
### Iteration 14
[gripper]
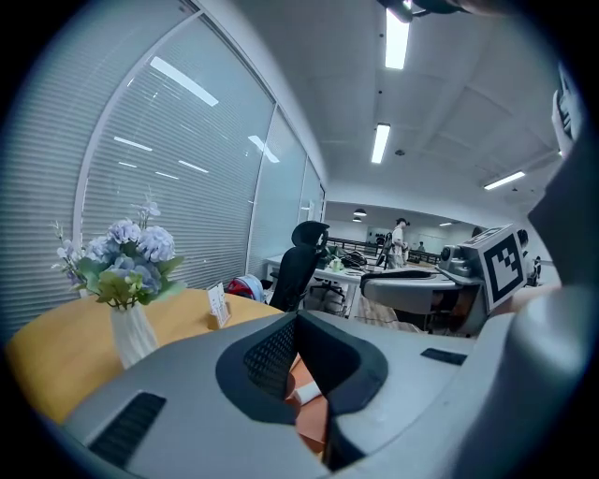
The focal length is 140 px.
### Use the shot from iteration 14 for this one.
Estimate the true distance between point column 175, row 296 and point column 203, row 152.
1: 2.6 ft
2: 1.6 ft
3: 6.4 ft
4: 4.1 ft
1


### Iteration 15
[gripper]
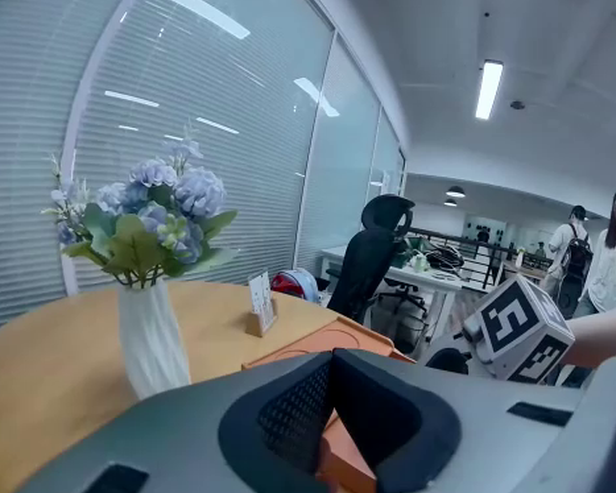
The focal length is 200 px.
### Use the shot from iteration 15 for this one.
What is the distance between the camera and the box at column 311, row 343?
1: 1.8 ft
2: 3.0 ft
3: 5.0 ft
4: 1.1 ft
4

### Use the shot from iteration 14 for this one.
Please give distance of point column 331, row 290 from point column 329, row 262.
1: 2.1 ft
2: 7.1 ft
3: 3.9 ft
3

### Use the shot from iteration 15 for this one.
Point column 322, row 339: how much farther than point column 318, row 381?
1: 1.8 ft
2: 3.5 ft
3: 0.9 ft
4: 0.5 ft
3

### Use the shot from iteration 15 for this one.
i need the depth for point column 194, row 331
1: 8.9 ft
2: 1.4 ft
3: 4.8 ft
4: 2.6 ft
2

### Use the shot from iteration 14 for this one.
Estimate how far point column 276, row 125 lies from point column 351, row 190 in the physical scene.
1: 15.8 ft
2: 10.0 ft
2

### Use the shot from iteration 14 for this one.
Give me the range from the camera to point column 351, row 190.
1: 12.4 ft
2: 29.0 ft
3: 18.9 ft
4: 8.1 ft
1

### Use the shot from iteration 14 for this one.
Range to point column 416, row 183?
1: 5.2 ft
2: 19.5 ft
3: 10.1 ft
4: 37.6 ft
3

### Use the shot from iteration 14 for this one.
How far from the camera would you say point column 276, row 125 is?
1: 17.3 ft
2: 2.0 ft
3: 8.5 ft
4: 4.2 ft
4

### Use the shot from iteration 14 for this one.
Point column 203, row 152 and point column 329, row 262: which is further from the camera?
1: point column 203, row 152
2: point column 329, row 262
2

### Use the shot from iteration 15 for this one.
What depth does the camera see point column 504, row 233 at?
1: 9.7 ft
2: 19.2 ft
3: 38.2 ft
1

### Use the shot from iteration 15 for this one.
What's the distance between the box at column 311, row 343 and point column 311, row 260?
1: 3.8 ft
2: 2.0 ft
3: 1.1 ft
1

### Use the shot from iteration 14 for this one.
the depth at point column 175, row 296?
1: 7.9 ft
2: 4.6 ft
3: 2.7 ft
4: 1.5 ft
4

